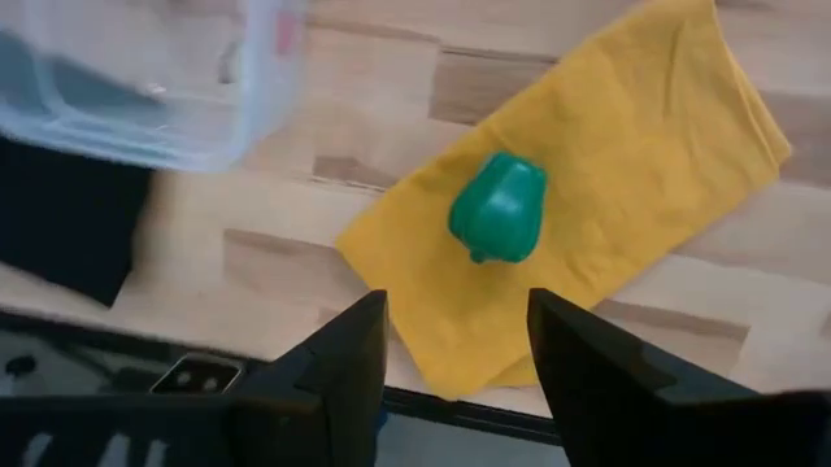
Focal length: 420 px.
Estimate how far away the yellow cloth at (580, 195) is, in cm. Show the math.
Real size ≈ 23.3 cm
Edge pixels: (399, 333), (743, 72)
Size in the image = √((743 − 399)² + (333 − 72)²) = 432 px
Distance from the camera = focal length × real size ÷ size in the image = 420 × 23.3 ÷ 432 = 22.7 cm
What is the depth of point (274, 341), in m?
0.295
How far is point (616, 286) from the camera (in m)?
0.239
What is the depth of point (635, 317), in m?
0.262
